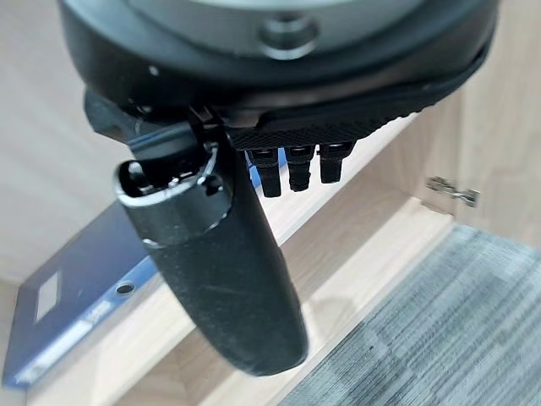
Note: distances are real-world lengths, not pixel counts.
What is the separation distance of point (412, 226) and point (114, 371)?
57.2cm

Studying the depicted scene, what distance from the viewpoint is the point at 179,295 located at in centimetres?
6.9

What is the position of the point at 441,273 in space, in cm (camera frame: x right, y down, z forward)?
(36.1, 13.1, 54.0)

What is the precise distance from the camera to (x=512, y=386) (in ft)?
1.349

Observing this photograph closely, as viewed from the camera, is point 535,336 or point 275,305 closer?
point 275,305

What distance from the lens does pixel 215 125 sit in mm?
59

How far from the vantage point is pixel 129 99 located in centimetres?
5.1

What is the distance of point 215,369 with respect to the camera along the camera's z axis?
0.585 meters

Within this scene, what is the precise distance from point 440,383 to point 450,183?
0.363 metres

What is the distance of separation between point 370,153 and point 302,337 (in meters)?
0.255

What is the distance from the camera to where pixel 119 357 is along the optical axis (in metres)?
0.286

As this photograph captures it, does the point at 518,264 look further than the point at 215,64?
Yes

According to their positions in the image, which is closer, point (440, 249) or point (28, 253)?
point (28, 253)

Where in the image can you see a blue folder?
[76, 304]

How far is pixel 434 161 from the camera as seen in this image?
0.460 m

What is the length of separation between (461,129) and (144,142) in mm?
460

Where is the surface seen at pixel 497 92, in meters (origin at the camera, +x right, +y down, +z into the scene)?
(0.278, -0.146, 0.310)

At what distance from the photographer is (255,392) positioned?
52.5cm
